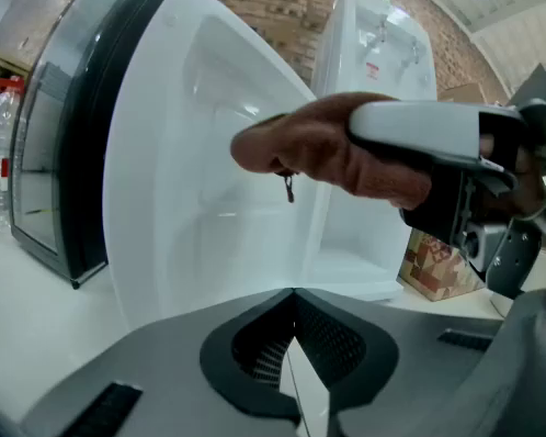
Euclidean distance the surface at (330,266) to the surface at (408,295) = 28.7 centimeters
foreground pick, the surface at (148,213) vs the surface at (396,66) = the surface at (148,213)
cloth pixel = (314,152)
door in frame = 1
